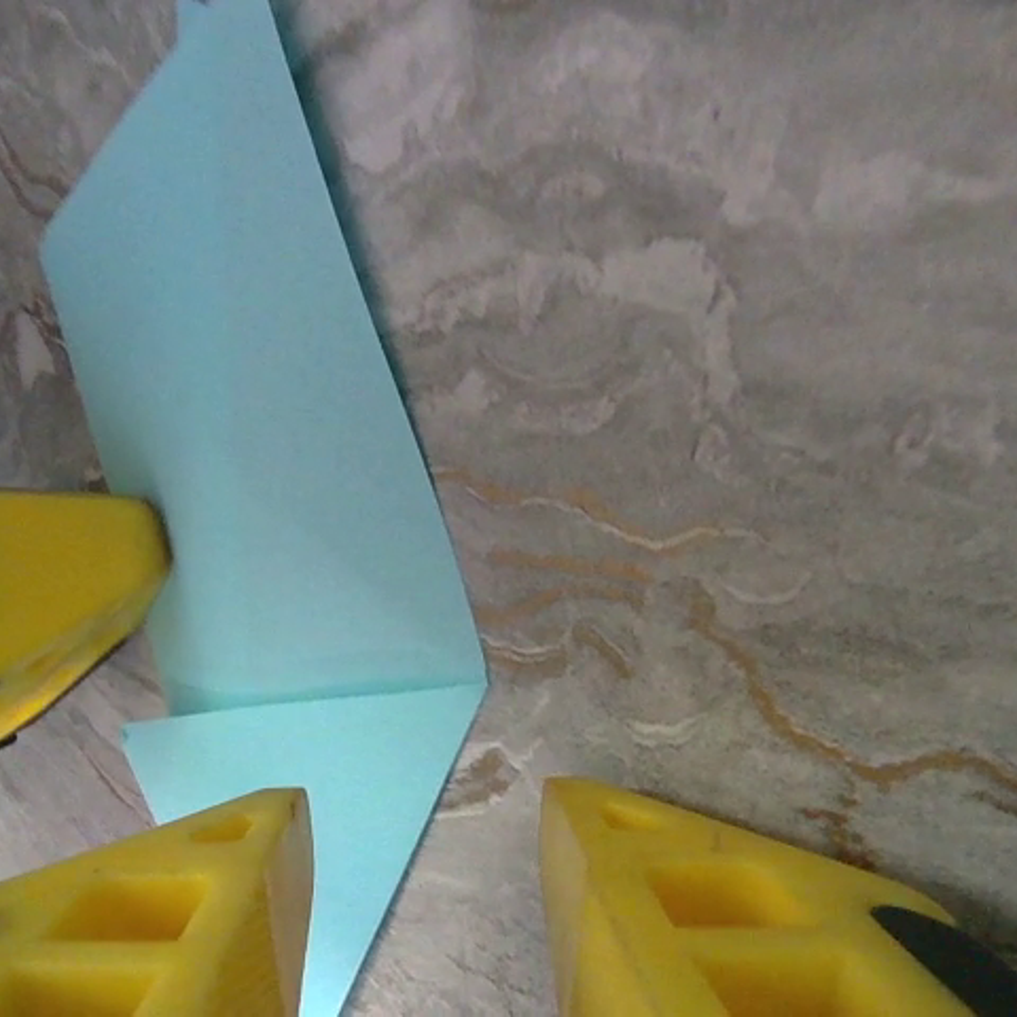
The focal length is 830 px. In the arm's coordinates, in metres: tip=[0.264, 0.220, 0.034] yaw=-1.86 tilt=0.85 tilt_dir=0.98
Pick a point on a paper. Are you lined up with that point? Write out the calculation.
Paper: pixel (234, 376)
Going straight down, the gripper lands at: (536, 761)
Offset right in the image ≈ -0.060 m
Offset up in the image ≈ 0.047 m
Image right, in the arm's axes = (cos(yaw), sin(yaw)) = (cos(-1.86), sin(-1.86)) = (-0.285, -0.958)
Image up, in the arm's axes = (-sin(yaw), cos(yaw)) = (0.958, -0.285)
Move = offset right · image right + offset up · image up = -0.060 · (-0.285, -0.958) + 0.047 · (0.958, -0.285) = (0.062, 0.044) m
Target = tip + move = (0.264, 0.220) + (0.062, 0.044) = (0.326, 0.264) m
Distance to move = √(0.062² + 0.044²) = 0.076 m
Lined up (within 0.02 m)? 0.076 ≥ 0.02, so no
